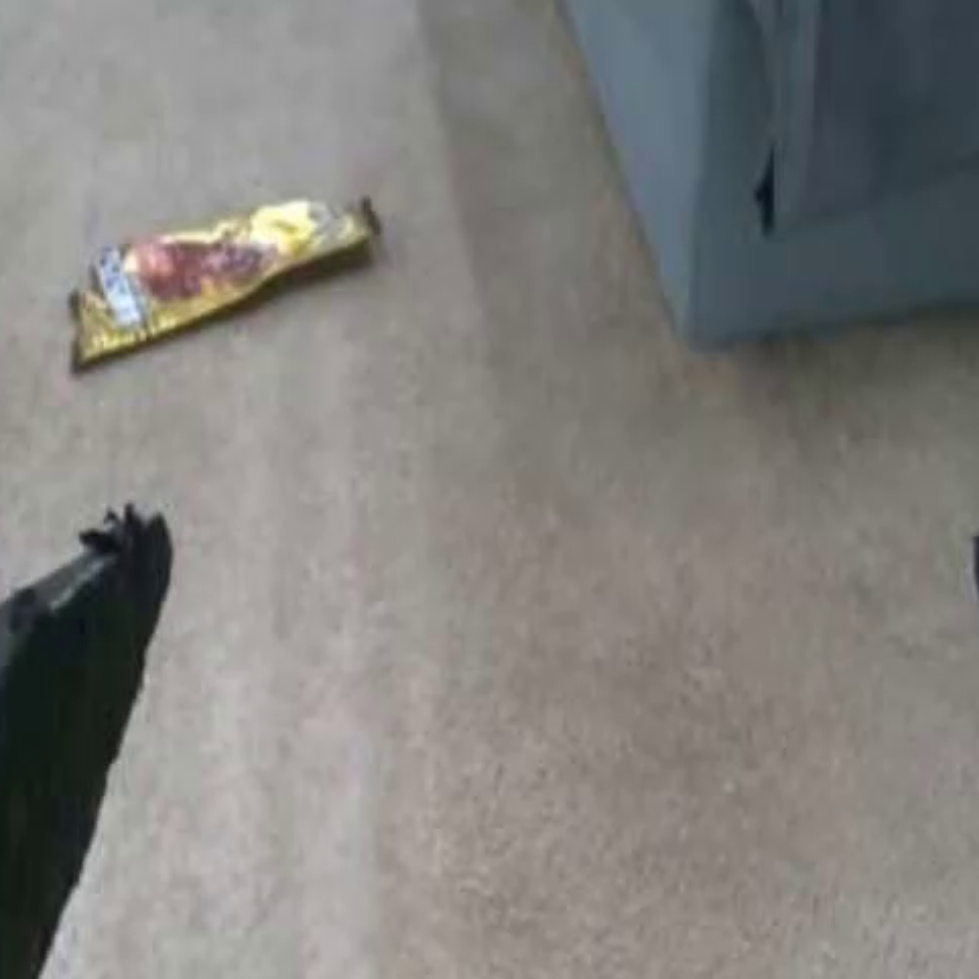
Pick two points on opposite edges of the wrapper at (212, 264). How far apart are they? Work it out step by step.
Real size: about 20.1 cm
Edge pixels: (69, 318), (370, 207)
Apparent size = sqrt((370 - 69)^2 + (318 - 207)^2) = 321 px
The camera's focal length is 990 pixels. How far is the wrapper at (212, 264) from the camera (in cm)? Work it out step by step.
Depth = focal length * real size / apparent size = 990 * 20.1 / 321 = 62.0 cm
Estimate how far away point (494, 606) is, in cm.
50.1
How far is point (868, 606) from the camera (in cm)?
48.8
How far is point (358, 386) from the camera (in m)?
0.595
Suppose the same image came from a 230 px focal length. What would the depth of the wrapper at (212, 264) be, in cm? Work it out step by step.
Depth = focal length * real size / apparent size = 230 * 20.1 / 321 = 14.4 cm
